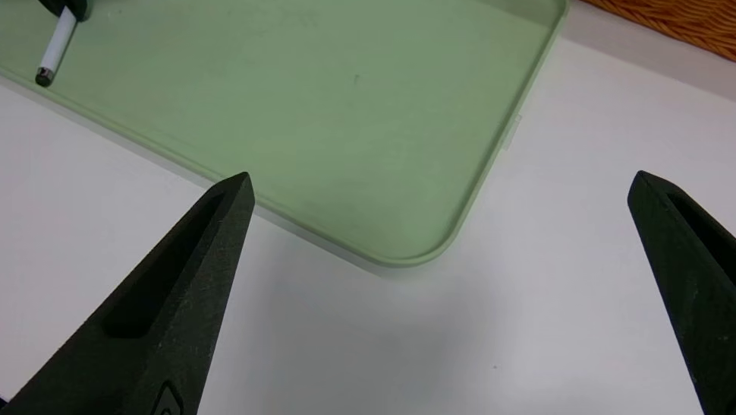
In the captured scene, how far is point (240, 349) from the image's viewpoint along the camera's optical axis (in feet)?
0.84

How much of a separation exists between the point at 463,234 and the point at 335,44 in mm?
166

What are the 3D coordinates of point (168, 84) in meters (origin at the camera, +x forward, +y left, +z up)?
(0.335, 0.132, 0.081)

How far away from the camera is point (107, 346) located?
0.241 ft

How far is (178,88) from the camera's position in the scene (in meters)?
0.33

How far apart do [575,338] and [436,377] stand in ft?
0.25

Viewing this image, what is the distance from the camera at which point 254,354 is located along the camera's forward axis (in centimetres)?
25.4

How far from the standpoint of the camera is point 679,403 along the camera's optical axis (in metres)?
0.24

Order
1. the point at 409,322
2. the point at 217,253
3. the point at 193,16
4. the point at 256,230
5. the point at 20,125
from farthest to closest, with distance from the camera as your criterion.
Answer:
the point at 193,16 > the point at 20,125 > the point at 256,230 > the point at 409,322 > the point at 217,253

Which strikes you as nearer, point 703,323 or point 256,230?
point 703,323

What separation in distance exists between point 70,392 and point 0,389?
0.790 ft

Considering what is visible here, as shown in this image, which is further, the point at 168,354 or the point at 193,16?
the point at 193,16

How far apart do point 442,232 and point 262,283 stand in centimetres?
10.4

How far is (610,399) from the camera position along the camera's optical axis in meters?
0.24

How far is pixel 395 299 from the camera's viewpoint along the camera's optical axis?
26.6 cm

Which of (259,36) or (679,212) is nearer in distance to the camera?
(679,212)

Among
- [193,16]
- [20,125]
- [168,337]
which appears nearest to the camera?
[168,337]

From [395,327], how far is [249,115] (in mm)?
165

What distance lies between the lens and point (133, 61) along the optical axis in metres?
0.34

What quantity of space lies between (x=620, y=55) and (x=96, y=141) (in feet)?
1.18

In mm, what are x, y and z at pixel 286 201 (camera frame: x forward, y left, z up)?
(293, 48, 3)

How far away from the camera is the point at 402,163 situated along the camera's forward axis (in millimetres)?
304

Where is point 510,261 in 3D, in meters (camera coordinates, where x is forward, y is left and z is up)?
(0.274, -0.081, -0.030)
